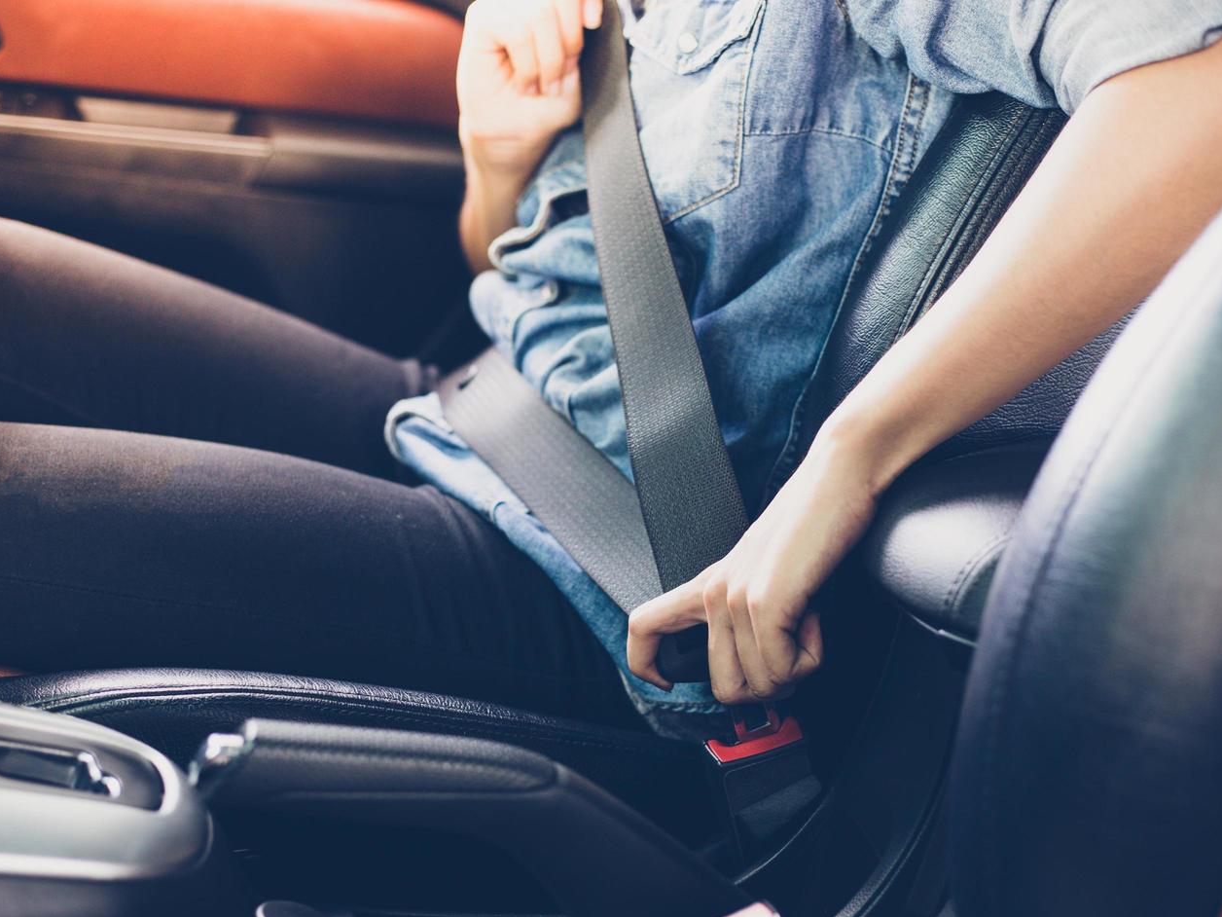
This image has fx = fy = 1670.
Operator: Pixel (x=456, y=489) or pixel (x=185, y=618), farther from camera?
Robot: pixel (x=456, y=489)
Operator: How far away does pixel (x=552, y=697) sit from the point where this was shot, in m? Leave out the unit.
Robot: 0.882
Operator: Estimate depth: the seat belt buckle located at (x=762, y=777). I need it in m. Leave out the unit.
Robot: 0.834
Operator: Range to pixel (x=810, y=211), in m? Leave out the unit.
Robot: 0.885
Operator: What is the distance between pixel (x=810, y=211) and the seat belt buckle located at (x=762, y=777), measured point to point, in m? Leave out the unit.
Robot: 0.296
